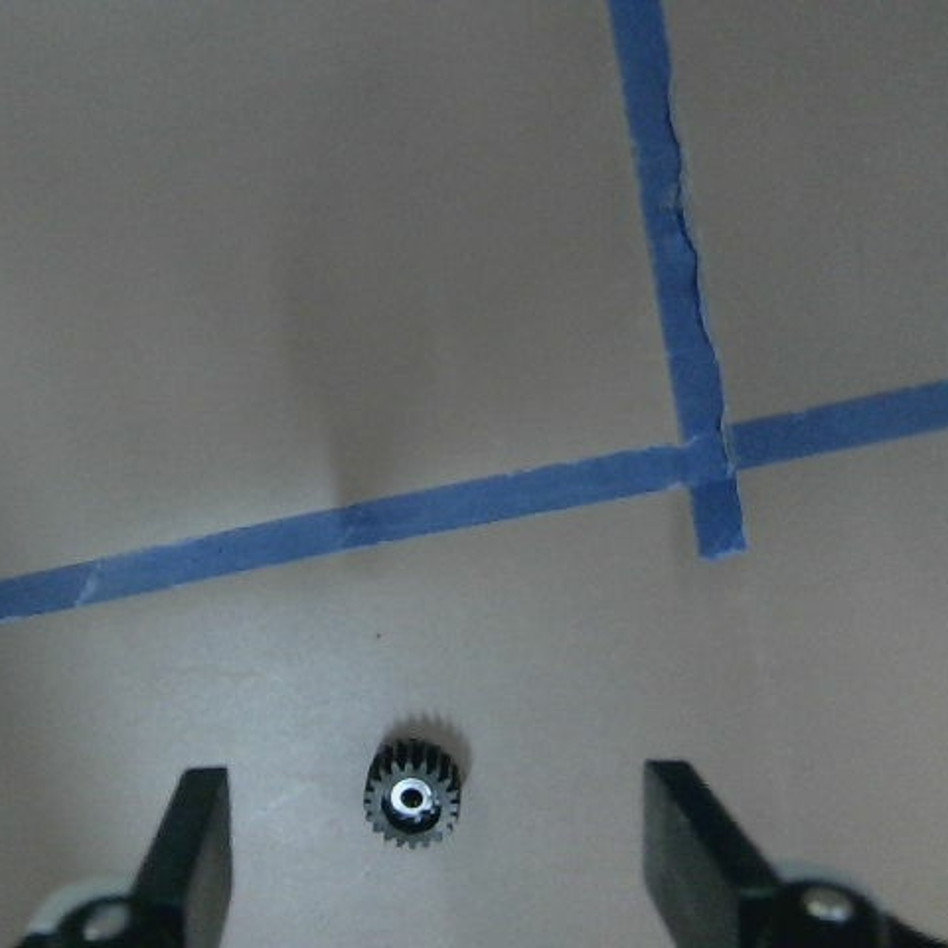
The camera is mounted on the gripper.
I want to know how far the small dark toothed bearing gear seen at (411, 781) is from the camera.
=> around 0.210 m
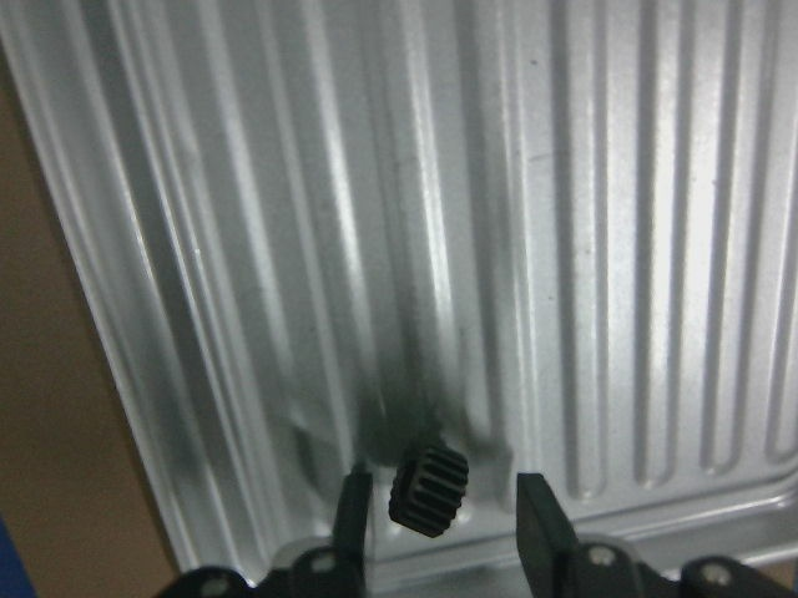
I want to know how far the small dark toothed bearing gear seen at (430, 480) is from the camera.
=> around 0.144 m
